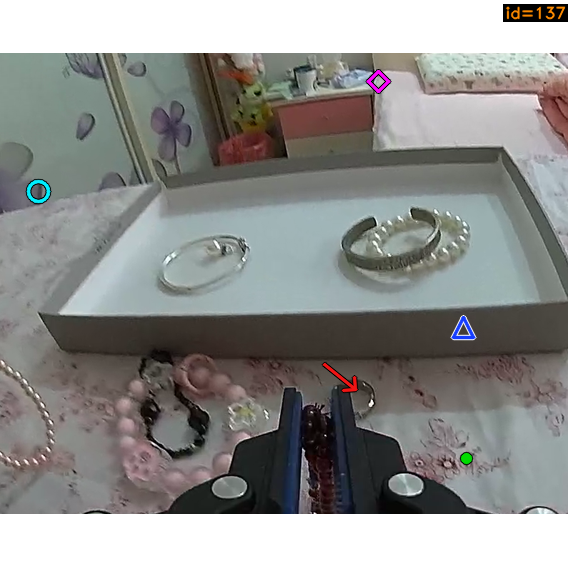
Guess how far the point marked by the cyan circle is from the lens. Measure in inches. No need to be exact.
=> It's about 46 inches away.
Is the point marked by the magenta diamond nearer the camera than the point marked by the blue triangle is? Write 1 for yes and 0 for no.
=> 0
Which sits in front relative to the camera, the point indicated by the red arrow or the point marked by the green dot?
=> Closer: the point marked by the green dot
